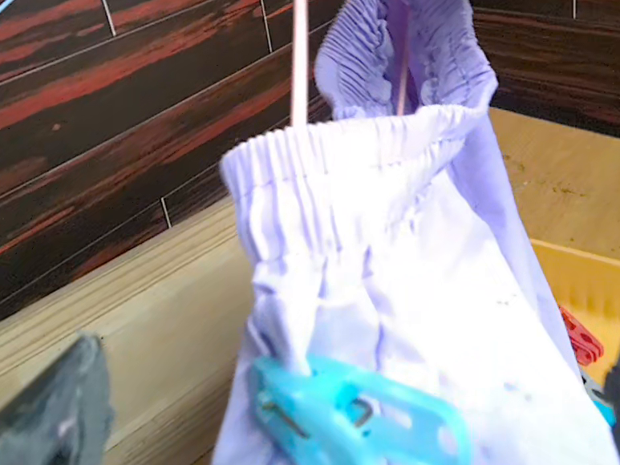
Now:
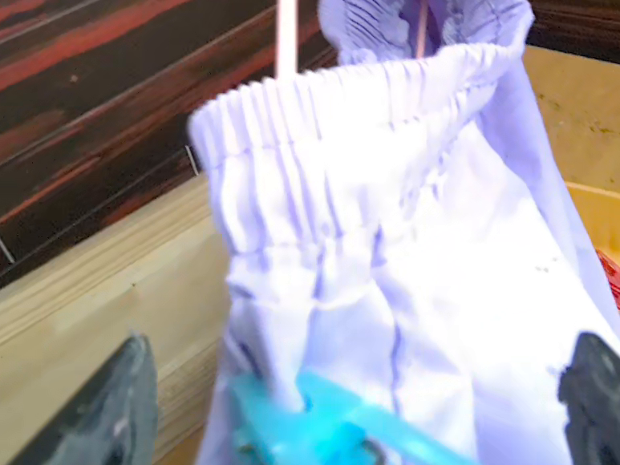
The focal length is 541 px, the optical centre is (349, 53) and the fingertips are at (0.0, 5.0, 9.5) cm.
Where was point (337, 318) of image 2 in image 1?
[335, 315]
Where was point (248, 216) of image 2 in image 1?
[271, 232]
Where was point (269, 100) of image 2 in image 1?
[288, 143]
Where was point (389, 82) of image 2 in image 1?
[378, 133]
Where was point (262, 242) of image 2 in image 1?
[281, 251]
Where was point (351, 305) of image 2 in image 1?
[346, 306]
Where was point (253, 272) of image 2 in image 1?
[274, 275]
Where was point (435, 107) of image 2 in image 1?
[413, 155]
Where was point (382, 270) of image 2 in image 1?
[370, 280]
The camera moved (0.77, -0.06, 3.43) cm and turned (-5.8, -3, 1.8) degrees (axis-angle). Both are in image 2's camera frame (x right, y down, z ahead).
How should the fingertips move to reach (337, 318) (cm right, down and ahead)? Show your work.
Match in image 1: (335, 315)
Lens distortion: small
With the camera's turn undone = (335, 315) rotated by (5.8, 3, -1.8) degrees = (370, 250)
Disparity in y = 250 − 318 = -68 px
Pixels from centre = 250 − 53 = 197 px
Depth = (focal length × move down − pixels from centre × move ahead) / disparity = (541 × (-0.06) − 197 × 3.43) / (-68) = (-32.46 − 675.71) / (-68) = -708.17 / (-68) = 10.4 cm
Right of the camera ≈ -0.2 cm
Down from the camera ≈ 4.8 cm
Offset = (right, down, depth) − fingertips = (-0.2, 4.8, 10.4) − (0.0, 5.0, 9.5) = (-0.2, -0.2, 0.9) cm
Between the fingers? maybe
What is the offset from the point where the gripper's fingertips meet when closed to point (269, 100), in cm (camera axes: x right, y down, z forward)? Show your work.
Match in image 1: (288, 143)
Lens distortion: small
With the camera's turn undone = (288, 143) rotated by (5.8, 3, -1.8) degrees = (319, 89)
Disparity in x = 319 − 269 = 50 px
Pixels from centre = 319 − 349 = -30 px
Depth = (focal length × move right − pixels from centre × move ahead) / disparity = (541 × 0.77 − (-30) × 3.43) / 50 = (416.57 − (-102.9)) / 50 = 519.47 / 50 = 10.4 cm
Right of the camera = (x − centre x) × depth / focal length = (269 − 349) × 10.4 / 541 = -1.5 cm
Down from the camera = (y − centre y) × depth / focal length = (100 − 53) × 10.4 / 541 = 0.9 cm
Offset = (right, down, depth) − fingertips = (-1.5, 0.9, 10.4) − (0.0, 5.0, 9.5) = (-1.5, -4.1, 0.9) cm
Between the fingers? no
